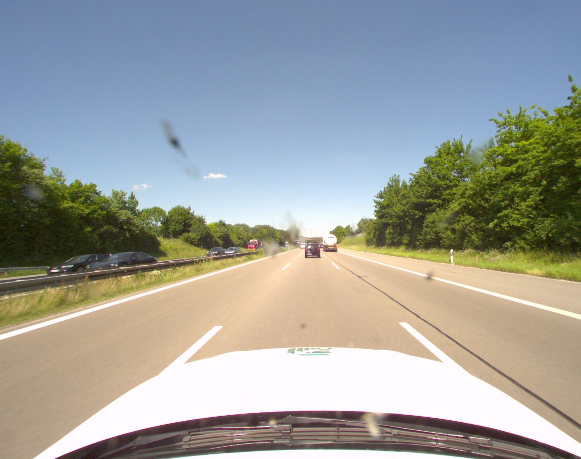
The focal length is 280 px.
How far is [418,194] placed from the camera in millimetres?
32996

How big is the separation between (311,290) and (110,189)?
46.9 m

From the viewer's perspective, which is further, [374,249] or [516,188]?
[374,249]

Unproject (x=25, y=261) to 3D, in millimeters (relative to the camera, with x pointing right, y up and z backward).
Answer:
(-27122, -3351, -29958)

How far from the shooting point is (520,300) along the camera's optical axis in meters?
6.69

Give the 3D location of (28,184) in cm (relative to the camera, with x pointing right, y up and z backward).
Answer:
(-2578, 426, -2912)

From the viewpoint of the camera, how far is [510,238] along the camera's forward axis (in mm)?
18940

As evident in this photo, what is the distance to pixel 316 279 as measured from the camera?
11.7 meters

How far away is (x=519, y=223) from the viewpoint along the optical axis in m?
17.0

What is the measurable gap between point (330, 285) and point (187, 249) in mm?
64820

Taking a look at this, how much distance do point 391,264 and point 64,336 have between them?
18.0 meters

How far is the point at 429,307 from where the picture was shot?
6.23 metres

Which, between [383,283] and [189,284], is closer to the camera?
[383,283]

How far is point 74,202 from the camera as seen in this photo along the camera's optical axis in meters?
37.4

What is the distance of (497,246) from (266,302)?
20890 millimetres

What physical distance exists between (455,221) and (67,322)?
3065 cm

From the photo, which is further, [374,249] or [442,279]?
[374,249]

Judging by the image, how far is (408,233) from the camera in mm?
40671

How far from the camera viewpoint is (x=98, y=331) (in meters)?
5.17

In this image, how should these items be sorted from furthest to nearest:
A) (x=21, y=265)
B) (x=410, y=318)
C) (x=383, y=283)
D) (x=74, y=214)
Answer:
(x=74, y=214)
(x=21, y=265)
(x=383, y=283)
(x=410, y=318)

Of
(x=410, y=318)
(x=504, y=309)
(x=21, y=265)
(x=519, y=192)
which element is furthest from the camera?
(x=21, y=265)

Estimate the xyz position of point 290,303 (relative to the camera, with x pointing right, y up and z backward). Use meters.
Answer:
(0.02, -1.90, -7.02)

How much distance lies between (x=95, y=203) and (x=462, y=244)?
45655 mm
